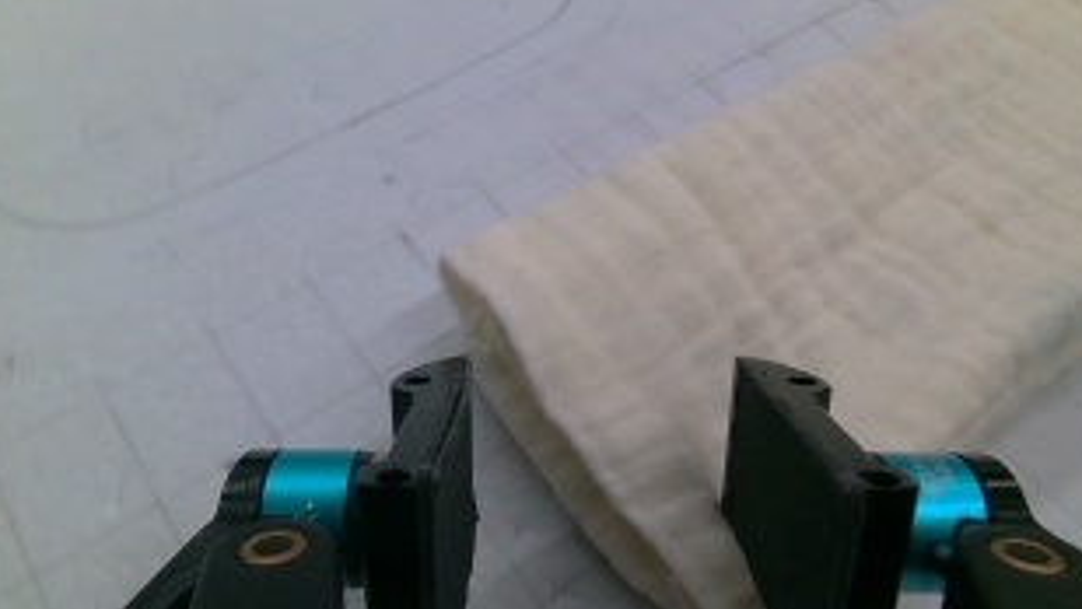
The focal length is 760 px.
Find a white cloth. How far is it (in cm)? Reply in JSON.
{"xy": [922, 222], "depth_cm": 13.0}
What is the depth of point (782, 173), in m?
0.134
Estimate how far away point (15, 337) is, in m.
0.131
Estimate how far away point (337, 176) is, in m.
0.153
